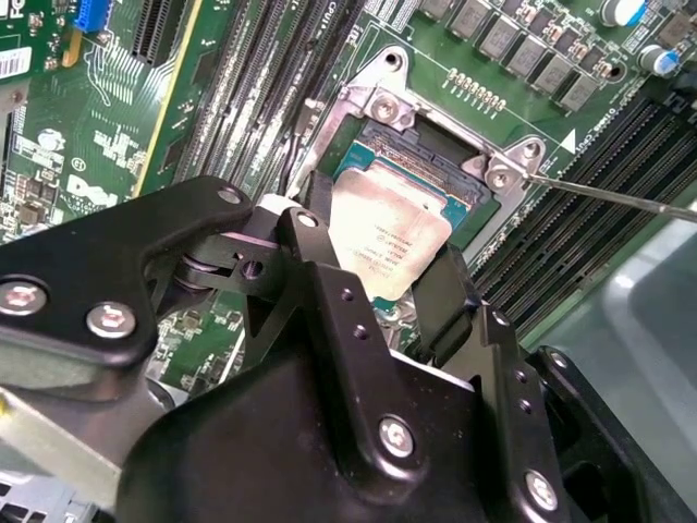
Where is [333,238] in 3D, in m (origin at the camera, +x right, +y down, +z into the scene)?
(-0.005, -0.007, 0.152)

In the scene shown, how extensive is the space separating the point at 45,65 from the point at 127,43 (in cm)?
2.7

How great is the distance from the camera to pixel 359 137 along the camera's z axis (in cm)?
14.7

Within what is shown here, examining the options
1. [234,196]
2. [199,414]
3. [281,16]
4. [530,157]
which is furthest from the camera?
[530,157]

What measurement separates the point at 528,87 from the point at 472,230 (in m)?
0.054

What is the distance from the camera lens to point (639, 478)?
87mm

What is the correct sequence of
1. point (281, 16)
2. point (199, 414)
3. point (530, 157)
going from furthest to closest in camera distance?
point (530, 157) > point (281, 16) > point (199, 414)

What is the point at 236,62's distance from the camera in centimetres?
13.7

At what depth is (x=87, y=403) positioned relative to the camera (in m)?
0.062

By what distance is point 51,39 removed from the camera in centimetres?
11.9

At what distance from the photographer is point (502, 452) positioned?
0.074m

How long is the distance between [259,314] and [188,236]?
0.031 meters

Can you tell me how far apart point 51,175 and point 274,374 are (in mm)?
147

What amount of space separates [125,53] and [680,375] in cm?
20.8

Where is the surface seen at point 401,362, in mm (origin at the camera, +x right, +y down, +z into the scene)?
(11, 22, 90)

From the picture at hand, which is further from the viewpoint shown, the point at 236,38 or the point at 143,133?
the point at 143,133

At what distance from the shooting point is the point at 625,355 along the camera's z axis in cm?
15.7

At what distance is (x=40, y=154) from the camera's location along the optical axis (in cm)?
16.0

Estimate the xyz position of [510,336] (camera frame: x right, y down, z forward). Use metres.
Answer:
(0.045, 0.021, 0.117)

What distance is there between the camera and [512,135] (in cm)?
14.7

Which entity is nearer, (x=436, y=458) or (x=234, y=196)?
(x=436, y=458)

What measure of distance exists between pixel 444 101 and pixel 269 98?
0.191 feet

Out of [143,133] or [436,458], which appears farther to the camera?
[143,133]
